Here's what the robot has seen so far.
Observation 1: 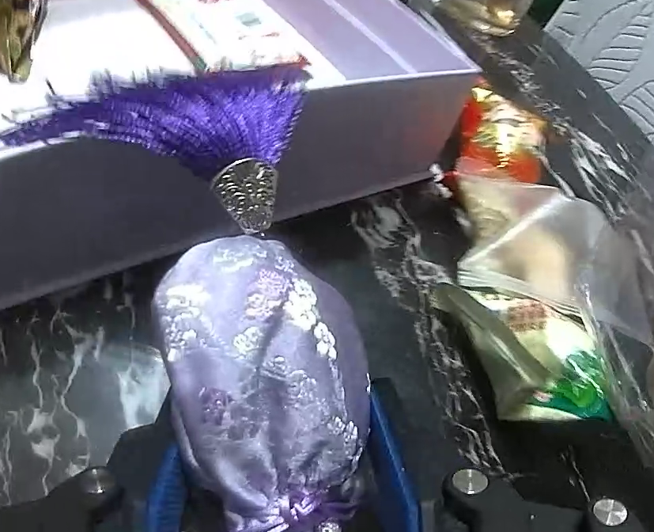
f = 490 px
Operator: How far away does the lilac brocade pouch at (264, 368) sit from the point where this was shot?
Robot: About 9.1 cm
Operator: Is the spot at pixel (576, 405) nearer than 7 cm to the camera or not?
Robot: No
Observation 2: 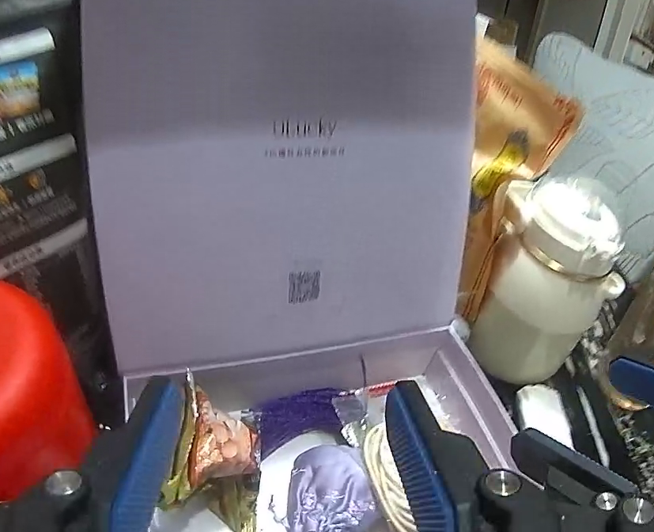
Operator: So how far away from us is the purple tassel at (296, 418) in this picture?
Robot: About 31.4 cm
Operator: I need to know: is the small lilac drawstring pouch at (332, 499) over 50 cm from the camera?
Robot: No
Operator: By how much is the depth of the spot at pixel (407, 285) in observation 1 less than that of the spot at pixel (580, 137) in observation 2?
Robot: 50.0 cm
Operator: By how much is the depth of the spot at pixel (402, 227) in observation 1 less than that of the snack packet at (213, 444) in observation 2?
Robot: 3.4 cm
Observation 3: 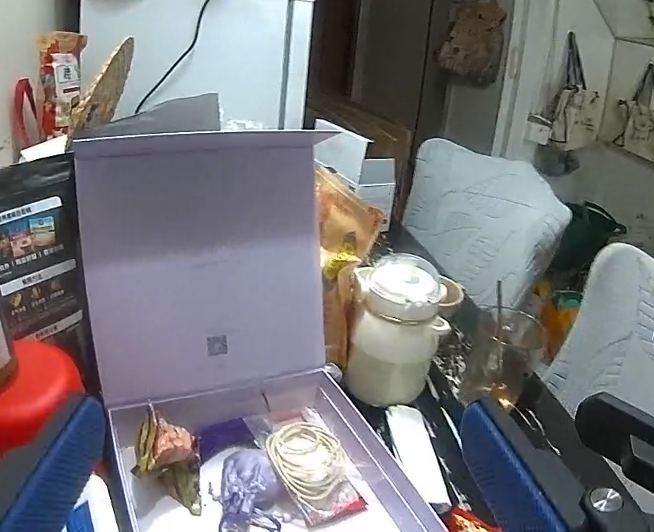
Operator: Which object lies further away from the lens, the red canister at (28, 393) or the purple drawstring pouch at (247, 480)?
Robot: The purple drawstring pouch
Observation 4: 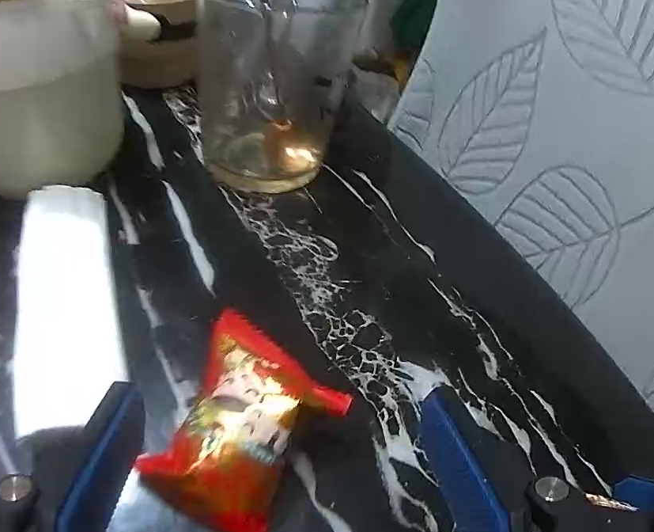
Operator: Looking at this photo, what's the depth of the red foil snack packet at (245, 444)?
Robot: About 13.8 cm
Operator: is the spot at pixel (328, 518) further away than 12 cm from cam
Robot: Yes
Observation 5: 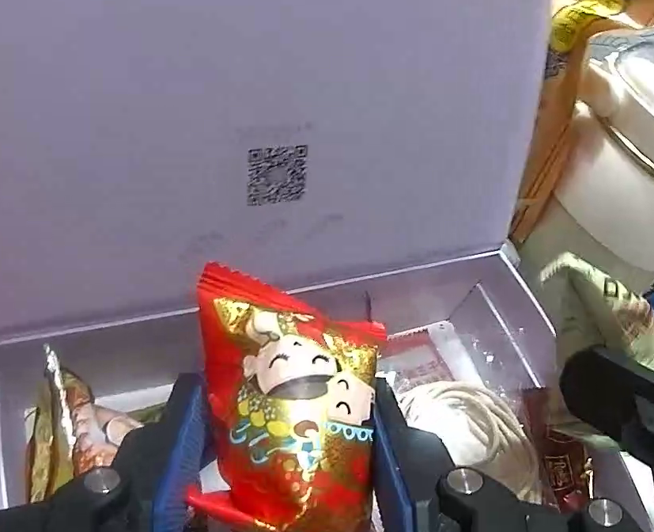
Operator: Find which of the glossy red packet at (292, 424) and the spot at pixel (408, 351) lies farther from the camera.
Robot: The spot at pixel (408, 351)
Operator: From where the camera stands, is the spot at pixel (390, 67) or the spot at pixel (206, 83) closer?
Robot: The spot at pixel (206, 83)
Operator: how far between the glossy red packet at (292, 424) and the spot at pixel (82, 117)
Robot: About 9.3 cm
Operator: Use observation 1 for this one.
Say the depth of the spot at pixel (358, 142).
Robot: About 16.8 cm
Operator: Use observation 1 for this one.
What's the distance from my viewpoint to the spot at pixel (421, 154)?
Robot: About 19.9 cm
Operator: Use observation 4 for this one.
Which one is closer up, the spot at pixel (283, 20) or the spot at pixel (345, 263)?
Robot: The spot at pixel (283, 20)
